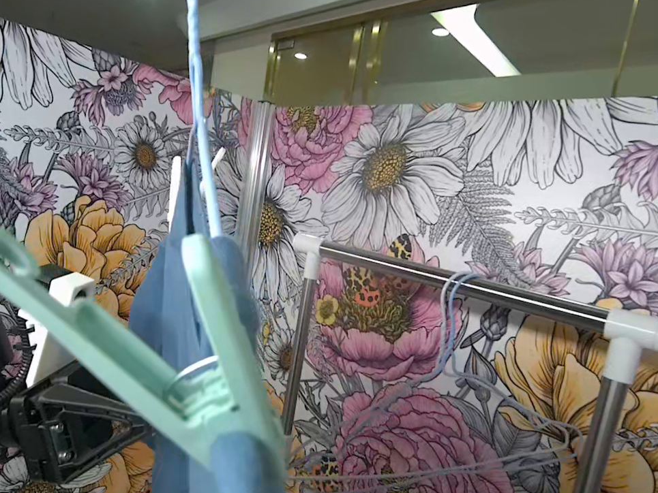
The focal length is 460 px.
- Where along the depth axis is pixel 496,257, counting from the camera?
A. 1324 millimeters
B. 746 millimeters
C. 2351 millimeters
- B. 746 millimeters
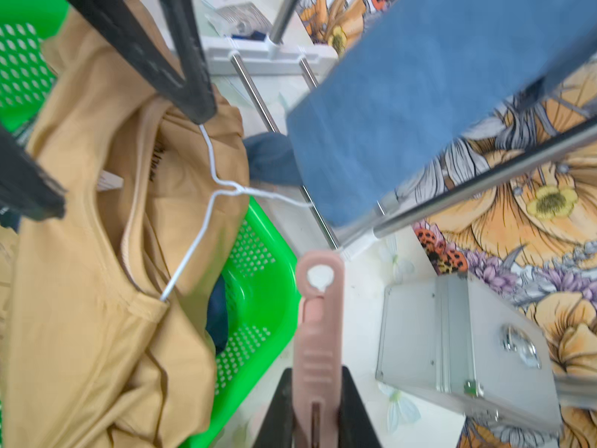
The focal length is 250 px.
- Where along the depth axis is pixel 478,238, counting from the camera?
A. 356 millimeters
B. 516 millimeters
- B. 516 millimeters
